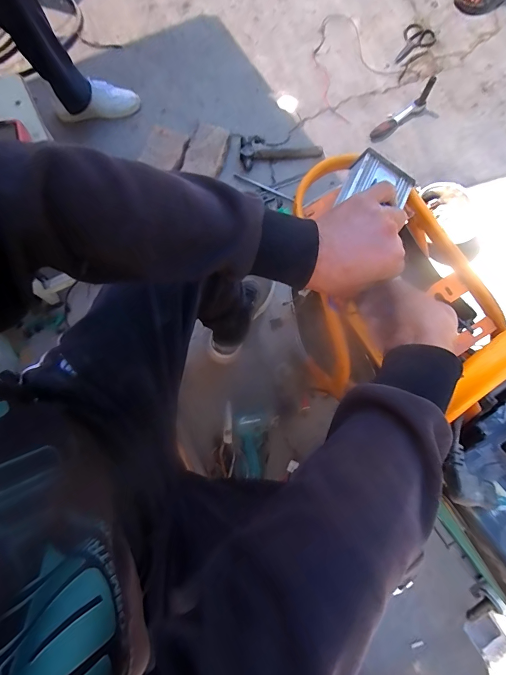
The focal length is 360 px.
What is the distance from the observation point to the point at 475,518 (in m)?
0.335

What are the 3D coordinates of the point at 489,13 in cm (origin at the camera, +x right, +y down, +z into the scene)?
(87.4, -119.7, 130.6)

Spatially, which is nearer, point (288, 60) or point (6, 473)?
point (6, 473)

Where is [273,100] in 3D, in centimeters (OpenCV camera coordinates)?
(6.5, -76.8, 115.1)

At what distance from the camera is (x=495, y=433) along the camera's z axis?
1.172 feet

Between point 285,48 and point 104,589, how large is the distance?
1544 mm

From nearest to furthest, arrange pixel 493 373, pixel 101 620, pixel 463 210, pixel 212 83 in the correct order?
pixel 101 620, pixel 493 373, pixel 463 210, pixel 212 83

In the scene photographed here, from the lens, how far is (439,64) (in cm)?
122.9

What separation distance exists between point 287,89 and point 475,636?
1.459 meters

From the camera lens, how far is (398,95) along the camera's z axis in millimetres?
1180

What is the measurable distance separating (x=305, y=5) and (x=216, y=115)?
0.585 m

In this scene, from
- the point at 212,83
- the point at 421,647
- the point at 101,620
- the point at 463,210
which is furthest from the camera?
the point at 212,83

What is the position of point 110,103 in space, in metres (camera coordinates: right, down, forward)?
(-0.432, -0.708, 1.075)

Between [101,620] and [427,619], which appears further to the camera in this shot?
[427,619]

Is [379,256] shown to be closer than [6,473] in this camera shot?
No

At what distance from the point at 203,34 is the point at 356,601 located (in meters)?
1.500

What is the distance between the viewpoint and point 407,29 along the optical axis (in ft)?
4.161

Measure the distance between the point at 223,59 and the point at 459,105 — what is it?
0.788m

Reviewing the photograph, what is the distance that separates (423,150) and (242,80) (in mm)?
617

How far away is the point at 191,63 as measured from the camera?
3.752 feet

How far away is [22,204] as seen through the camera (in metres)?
0.235

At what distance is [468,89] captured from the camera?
1.191m

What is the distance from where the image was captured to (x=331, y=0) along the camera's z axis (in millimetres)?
1288
